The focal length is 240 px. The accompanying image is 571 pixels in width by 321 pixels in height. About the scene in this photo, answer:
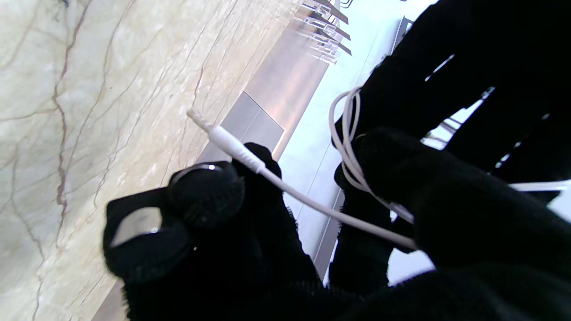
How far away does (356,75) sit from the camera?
65.0cm

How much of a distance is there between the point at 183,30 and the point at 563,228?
0.901 feet

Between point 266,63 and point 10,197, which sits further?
point 266,63

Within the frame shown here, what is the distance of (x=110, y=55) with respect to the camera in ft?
0.55

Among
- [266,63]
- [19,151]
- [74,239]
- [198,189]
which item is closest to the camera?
[198,189]

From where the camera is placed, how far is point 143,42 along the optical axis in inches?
7.54

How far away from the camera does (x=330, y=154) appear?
1.769ft

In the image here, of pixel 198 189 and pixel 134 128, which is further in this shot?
pixel 134 128

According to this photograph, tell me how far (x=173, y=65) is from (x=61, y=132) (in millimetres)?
117

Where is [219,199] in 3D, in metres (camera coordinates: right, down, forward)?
(-0.018, 0.011, 0.066)

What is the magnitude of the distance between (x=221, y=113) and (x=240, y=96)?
0.11m

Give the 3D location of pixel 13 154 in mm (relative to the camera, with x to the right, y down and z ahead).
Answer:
(-158, -4, 139)

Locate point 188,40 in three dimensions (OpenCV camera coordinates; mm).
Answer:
(-98, -122, 245)

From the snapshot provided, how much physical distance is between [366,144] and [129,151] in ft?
0.79

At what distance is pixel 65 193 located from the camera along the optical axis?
191 mm

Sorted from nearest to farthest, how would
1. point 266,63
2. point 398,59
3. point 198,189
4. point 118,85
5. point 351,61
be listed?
1. point 198,189
2. point 398,59
3. point 118,85
4. point 266,63
5. point 351,61

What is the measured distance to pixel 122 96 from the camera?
19.8cm

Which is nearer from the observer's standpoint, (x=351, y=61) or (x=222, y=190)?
(x=222, y=190)

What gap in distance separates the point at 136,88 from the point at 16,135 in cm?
9.1

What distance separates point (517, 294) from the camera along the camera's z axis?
41mm

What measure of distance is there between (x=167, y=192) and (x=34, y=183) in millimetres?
165

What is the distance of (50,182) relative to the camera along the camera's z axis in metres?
0.17

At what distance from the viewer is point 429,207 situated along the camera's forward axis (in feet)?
0.20
